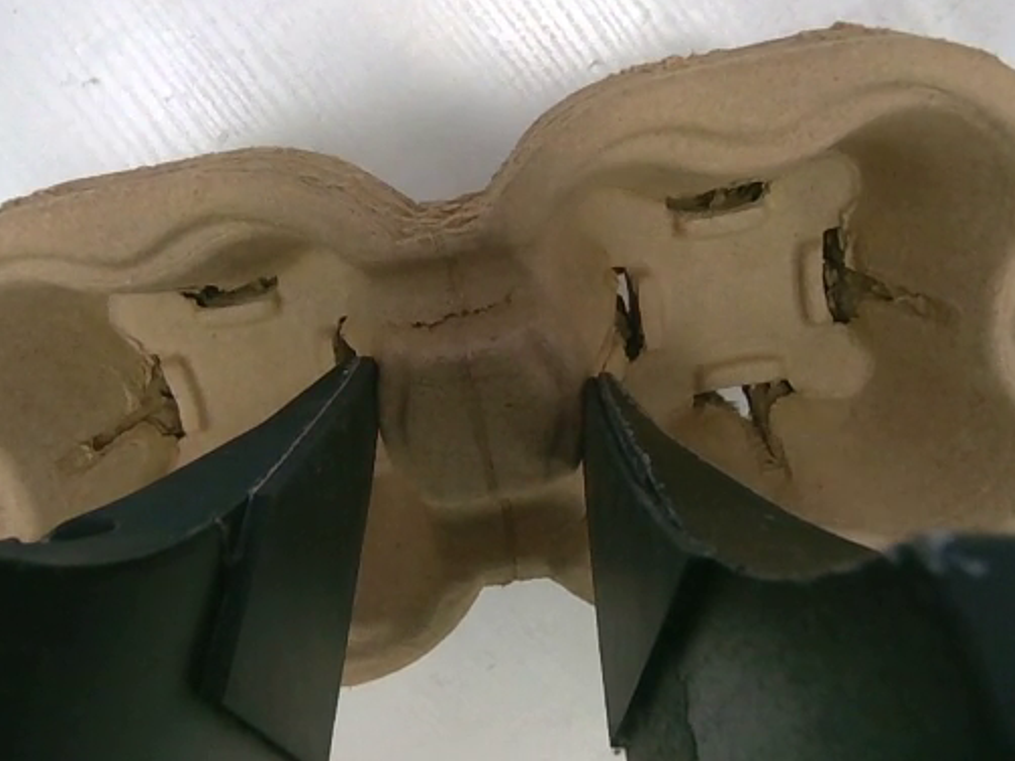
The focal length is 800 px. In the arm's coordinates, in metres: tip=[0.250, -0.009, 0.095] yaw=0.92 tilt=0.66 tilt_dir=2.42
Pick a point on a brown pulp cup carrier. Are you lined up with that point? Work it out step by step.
Brown pulp cup carrier: at (840, 223)
Where the gripper would land, going straight down: (478, 383)
Offset right in the picture ~ 0.078 m
Offset up in the picture ~ 0.027 m
Picture right, in the arm's axes = (cos(yaw), sin(yaw)) = (cos(0.92), sin(0.92)) = (0.606, 0.796)
Picture up, in the arm's axes = (-sin(yaw), cos(yaw)) = (-0.796, 0.606)
Move = offset right * picture right + offset up * picture up = 0.078 * (0.606, 0.796) + 0.027 * (-0.796, 0.606) = (0.026, 0.078) m
New position = tip + move = (0.250, -0.009) + (0.026, 0.078) = (0.276, 0.069) m
Distance to move = sqrt(0.026**2 + 0.078**2) = 0.082 m
Lined up (within 0.02 m)? 0.082 >= 0.02, so no
